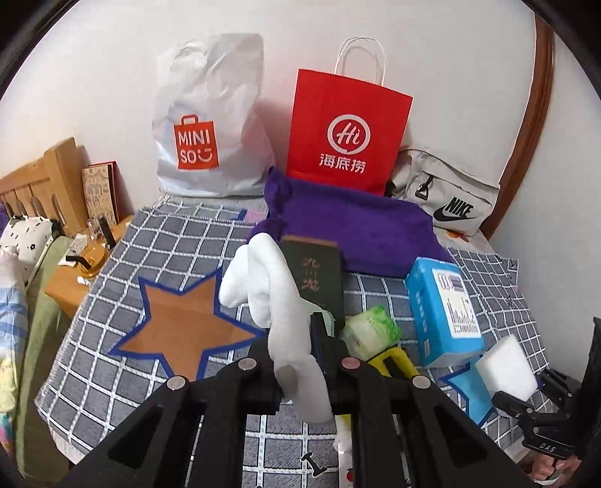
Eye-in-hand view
**Question:** How far does the camera sit from the blue tissue box at (443, 312) in millimeters? Roughly is fine. Answer in a sentence.
**Answer:** The estimated depth of the blue tissue box at (443, 312) from the camera is 250 millimetres.

**Question:** What depth does the camera see the checked blanket at (169, 244) at in millimeters? Roughly is fine. Answer in a sentence.
**Answer:** As far as I can tell, the checked blanket at (169, 244) is 338 millimetres from the camera.

**Question:** Say the depth of the purple towel at (357, 233). Give it in millimeters. Roughly is fine. Answer in a sentence.
**Answer:** In camera coordinates, the purple towel at (357, 233) has a depth of 424 millimetres.

**Question:** How far from the camera would you say the surface at (192, 400) is in millimeters? Roughly is fine. Answer in a sentence.
**Answer:** From the lens, the surface at (192, 400) is about 61 millimetres away.

